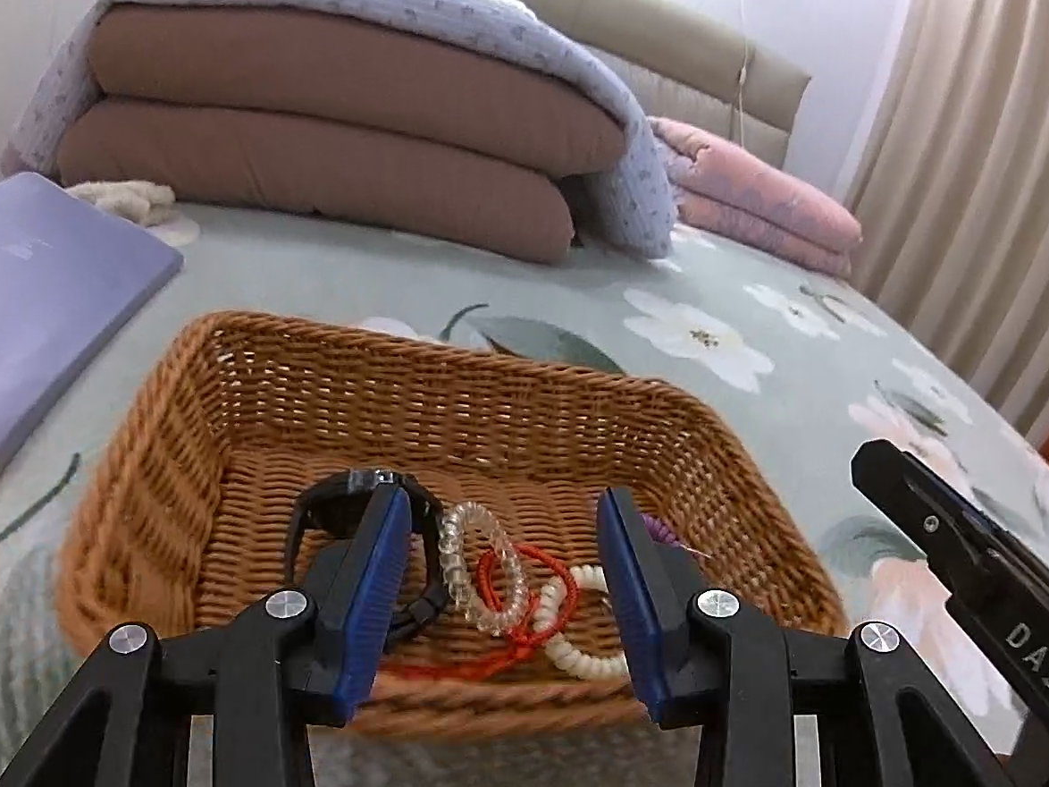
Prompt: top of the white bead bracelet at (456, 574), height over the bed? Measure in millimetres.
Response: 55 mm.

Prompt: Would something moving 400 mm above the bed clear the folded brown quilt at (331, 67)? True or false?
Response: True.

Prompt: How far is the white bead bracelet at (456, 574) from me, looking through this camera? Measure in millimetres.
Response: 179 mm.

